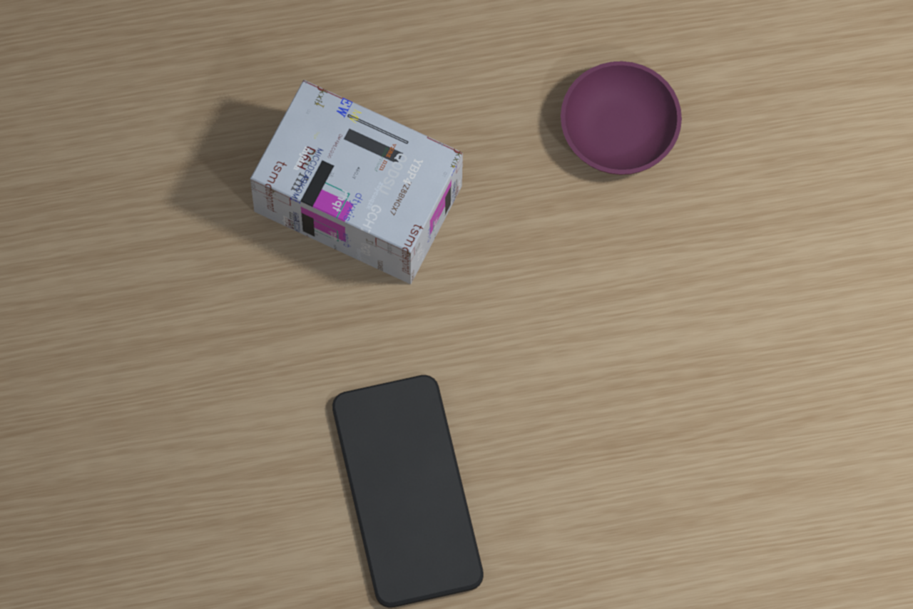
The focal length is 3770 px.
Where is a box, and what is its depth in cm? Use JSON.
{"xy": [356, 181], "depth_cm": 248.2}
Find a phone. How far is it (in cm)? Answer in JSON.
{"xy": [407, 491], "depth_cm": 247.5}
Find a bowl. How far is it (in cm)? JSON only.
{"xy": [620, 118], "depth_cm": 256.5}
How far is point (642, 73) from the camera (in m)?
2.557
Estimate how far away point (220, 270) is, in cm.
253.1
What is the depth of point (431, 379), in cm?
250.0
